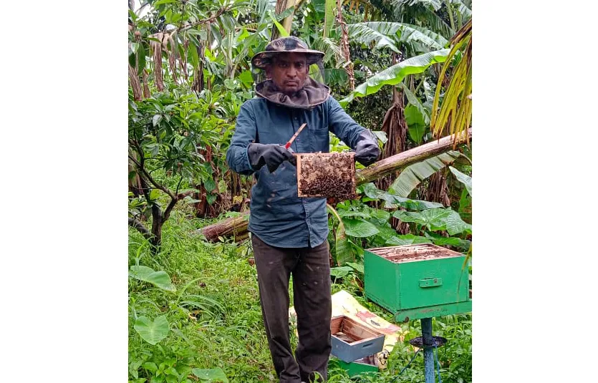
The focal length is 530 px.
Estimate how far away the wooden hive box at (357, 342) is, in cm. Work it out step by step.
Opposite edges: (331, 339), (384, 339)
Physical size ≈ 29.5 cm
Size in pixels = 384 - 331 = 53 px
Depth = focal length · physical size / size in pixels = 530 · 29.5 / 53 = 295.0 cm
